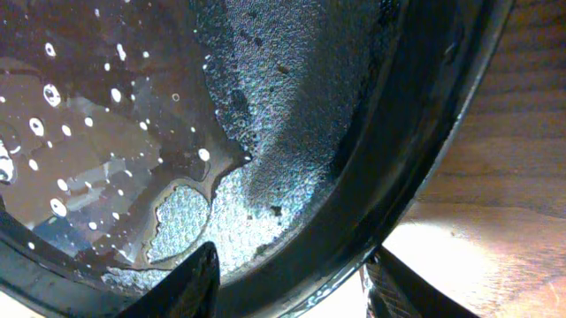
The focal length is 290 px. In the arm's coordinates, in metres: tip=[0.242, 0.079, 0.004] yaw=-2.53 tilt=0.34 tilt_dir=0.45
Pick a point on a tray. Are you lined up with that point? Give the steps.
Tray: at (292, 106)
Going straight down, the gripper lands at: (291, 238)
Gap right in the picture ≈ -0.001 m
Gap up in the picture ≈ 0.049 m
Picture right, in the arm's axes = (cos(yaw), sin(yaw)) = (cos(-2.53), sin(-2.53)) = (-0.819, -0.574)
Picture up, in the arm's axes = (-sin(yaw), cos(yaw)) = (0.574, -0.819)
Move = gap right × picture right + gap up × picture up = -0.001 × (-0.819, -0.574) + 0.049 × (0.574, -0.819) = (0.029, -0.040) m
Target = tip + move = (0.242, 0.079) + (0.029, -0.040) = (0.271, 0.039) m
Length of the move = √(0.029² + (-0.040)²) = 0.049 m
Lined up (within 0.02 m)? 0.049 ≥ 0.02, so no
